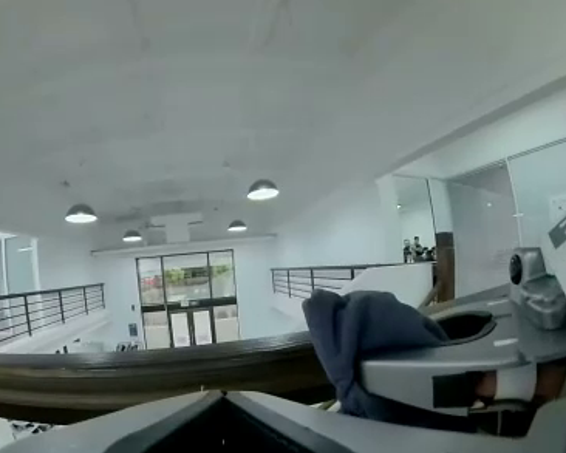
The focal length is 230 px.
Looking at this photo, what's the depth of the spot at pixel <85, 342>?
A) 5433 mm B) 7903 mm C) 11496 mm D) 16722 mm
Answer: A
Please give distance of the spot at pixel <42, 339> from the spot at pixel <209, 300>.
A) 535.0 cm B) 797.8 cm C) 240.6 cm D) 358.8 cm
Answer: A
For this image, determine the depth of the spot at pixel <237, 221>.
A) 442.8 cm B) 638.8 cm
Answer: B
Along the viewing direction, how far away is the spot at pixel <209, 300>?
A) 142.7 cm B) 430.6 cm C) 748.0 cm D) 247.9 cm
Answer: C
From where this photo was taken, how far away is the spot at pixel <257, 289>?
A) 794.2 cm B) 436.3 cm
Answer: A
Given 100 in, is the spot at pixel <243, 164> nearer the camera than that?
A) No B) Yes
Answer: A
